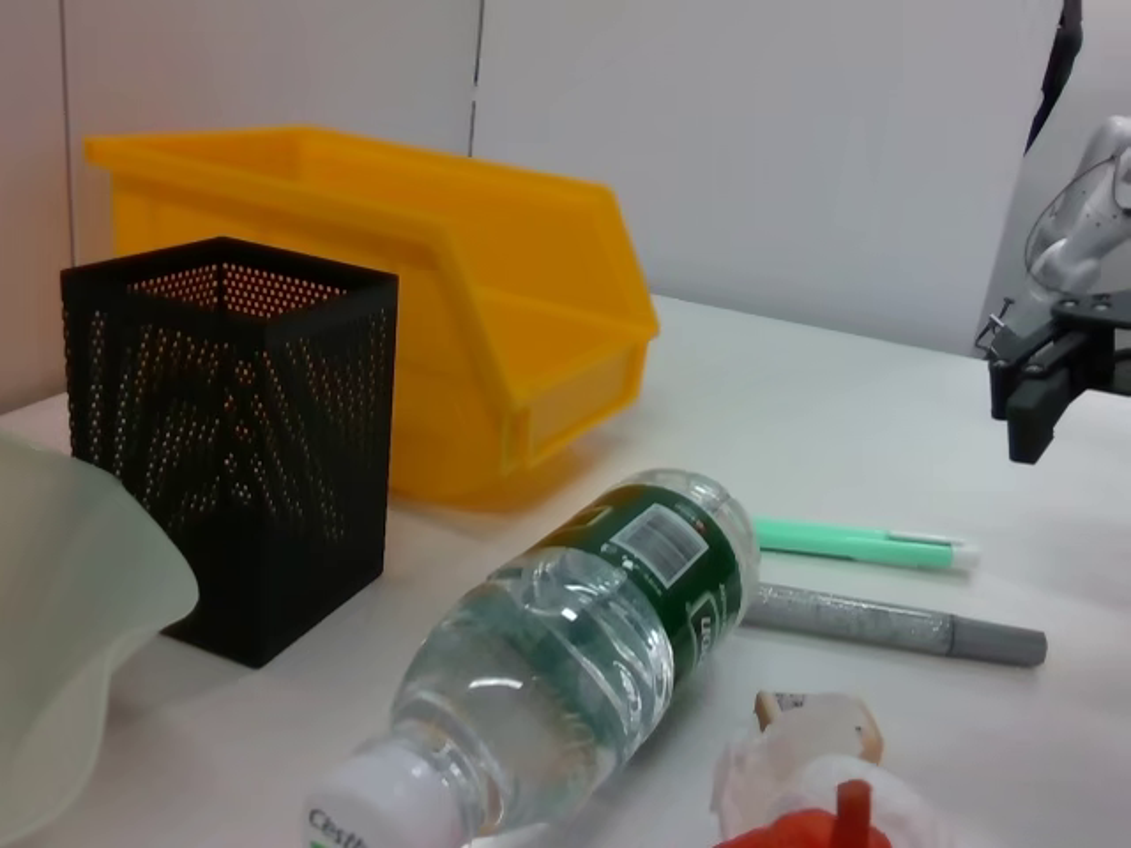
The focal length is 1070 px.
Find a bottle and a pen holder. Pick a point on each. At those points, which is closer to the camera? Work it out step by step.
Bottle: pixel (539, 684), depth ~ 25.5 cm
Pen holder: pixel (230, 363), depth ~ 29.5 cm
Compare the depths: 25.5 < 29.5
Closer to the camera: bottle
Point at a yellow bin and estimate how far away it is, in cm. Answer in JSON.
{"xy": [527, 327], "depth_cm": 52.5}
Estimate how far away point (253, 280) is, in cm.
37.0
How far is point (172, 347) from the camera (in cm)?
30.1
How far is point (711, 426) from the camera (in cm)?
57.0
